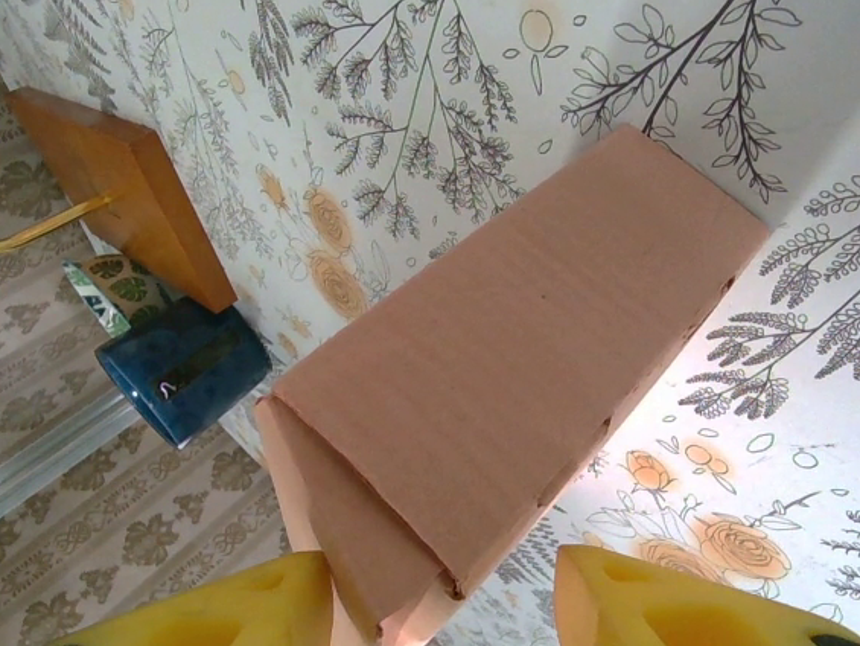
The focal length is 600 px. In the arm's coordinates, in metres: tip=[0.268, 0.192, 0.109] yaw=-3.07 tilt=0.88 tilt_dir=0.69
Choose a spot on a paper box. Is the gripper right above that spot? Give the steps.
Paper box: at (431, 430)
Where the gripper would land: (735, 261)
Error right in the picture ≈ -0.009 m
Error up in the picture ≈ 0.024 m, ignoring height (the point only appears below the landing spot because of the viewpoint)
Picture right, in the arm's axes = (cos(yaw), sin(yaw)) = (cos(-3.07), sin(-3.07)) = (-0.997, -0.072)
Picture up, in the arm's axes = (-sin(yaw), cos(yaw)) = (0.072, -0.997)
Move = error right · picture right + error up · picture up = -0.009 · (-0.997, -0.072) + 0.024 · (0.072, -0.997) = (0.011, -0.023) m
Goal = tip + move = (0.268, 0.192) + (0.011, -0.023) = (0.279, 0.169) m
Distance to move = √(0.011² + (-0.023)²) = 0.025 m
Lined up (within 0.02 m)? 0.025 ≥ 0.02, so no
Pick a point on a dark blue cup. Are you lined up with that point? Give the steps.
Dark blue cup: at (187, 361)
Where the gripper would land: (735, 261)
Error right in the picture ≈ -0.260 m
Error up in the picture ≈ -0.208 m
Picture right, in the arm's axes = (cos(yaw), sin(yaw)) = (cos(-3.07), sin(-3.07)) = (-0.997, -0.072)
Picture up, in the arm's axes = (-sin(yaw), cos(yaw)) = (0.072, -0.997)
Move = error right · picture right + error up · picture up = -0.260 · (-0.997, -0.072) + (-0.208) · (0.072, -0.997) = (0.244, 0.226) m
Goal = tip + move = (0.268, 0.192) + (0.244, 0.226) = (0.512, 0.418) m
Distance to move = √(0.244² + 0.226²) = 0.333 m
Lined up (within 0.02 m)? 0.333 ≥ 0.02, so no
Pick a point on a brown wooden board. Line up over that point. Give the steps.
Brown wooden board: at (96, 153)
Where the gripper would land: (735, 261)
Error right in the picture ≈ -0.354 m
Error up in the picture ≈ -0.111 m, ignoring height (the point only appears above the landing spot because of the viewpoint)
Picture right, in the arm's axes = (cos(yaw), sin(yaw)) = (cos(-3.07), sin(-3.07)) = (-0.997, -0.072)
Picture up, in the arm's axes = (-sin(yaw), cos(yaw)) = (0.072, -0.997)
Move = error right · picture right + error up · picture up = -0.354 · (-0.997, -0.072) + (-0.111) · (0.072, -0.997) = (0.345, 0.136) m
Goal = tip + move = (0.268, 0.192) + (0.345, 0.136) = (0.613, 0.328) m
Distance to move = √(0.345² + 0.136²) = 0.371 m
Lined up already (within 0.02 m)? 0.371 ≥ 0.02, so no
